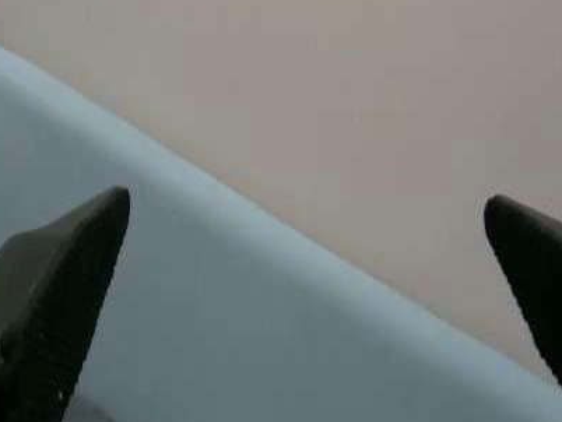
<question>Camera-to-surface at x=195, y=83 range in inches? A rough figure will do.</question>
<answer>34 inches</answer>
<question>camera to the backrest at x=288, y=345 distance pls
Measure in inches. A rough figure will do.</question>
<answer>29 inches</answer>
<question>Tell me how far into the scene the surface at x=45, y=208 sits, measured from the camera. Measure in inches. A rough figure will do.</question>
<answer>34 inches</answer>
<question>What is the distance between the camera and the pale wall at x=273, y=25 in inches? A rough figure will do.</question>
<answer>31 inches</answer>
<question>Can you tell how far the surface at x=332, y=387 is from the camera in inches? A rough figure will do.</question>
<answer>28 inches</answer>
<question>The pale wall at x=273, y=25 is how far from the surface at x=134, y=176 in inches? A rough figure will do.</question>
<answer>12 inches</answer>
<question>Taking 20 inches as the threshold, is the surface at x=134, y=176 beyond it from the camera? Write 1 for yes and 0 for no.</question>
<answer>1</answer>
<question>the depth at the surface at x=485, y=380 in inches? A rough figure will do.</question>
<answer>25 inches</answer>
